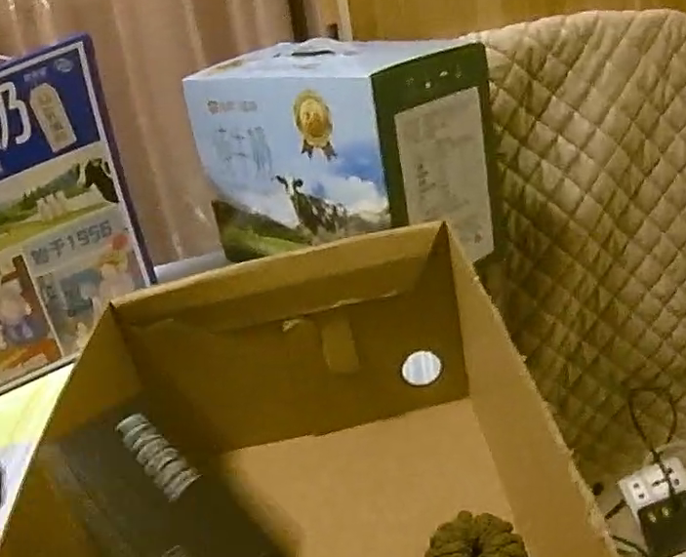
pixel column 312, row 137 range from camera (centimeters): 58.4
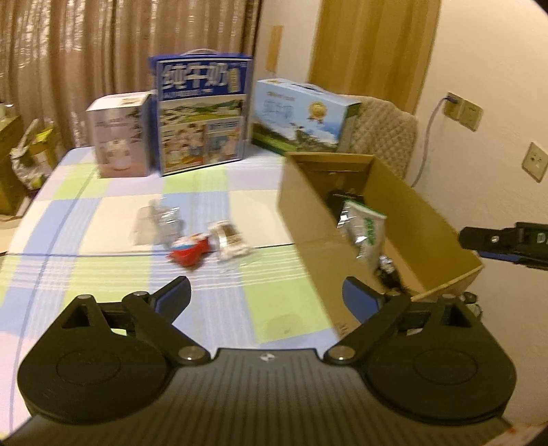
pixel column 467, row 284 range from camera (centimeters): 28.9
